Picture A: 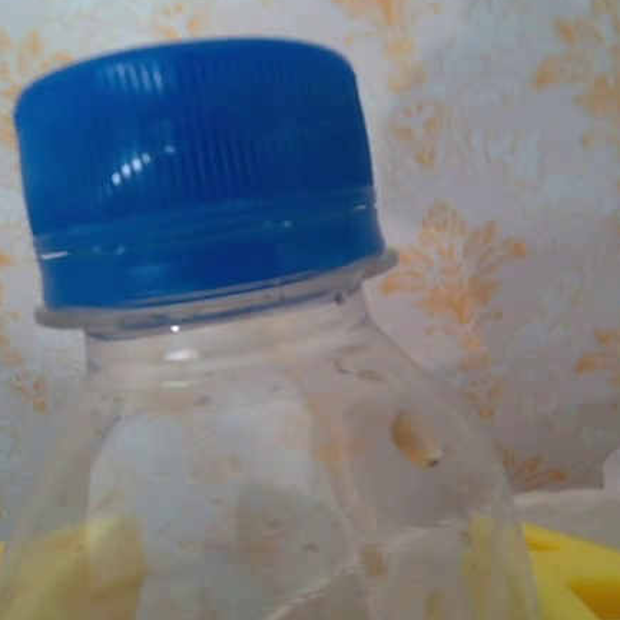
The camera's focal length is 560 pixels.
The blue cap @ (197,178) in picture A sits 7.0 centimeters from the camera.
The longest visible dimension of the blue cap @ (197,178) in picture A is 5.0 centimeters.
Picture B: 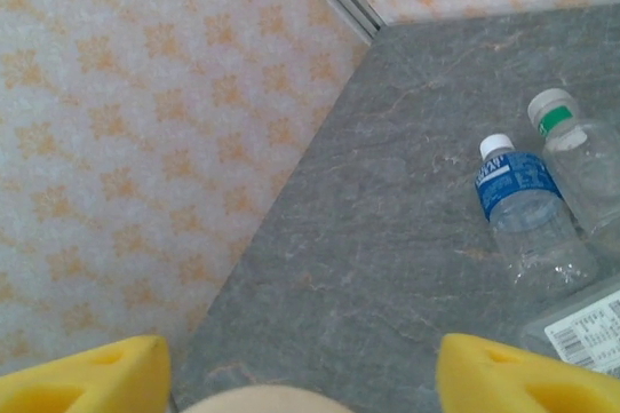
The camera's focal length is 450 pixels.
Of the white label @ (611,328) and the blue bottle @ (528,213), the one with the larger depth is the blue bottle.
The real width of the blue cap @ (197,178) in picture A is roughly 3.2 centimeters.
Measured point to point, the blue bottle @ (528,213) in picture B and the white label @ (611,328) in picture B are 10.4 centimeters apart.
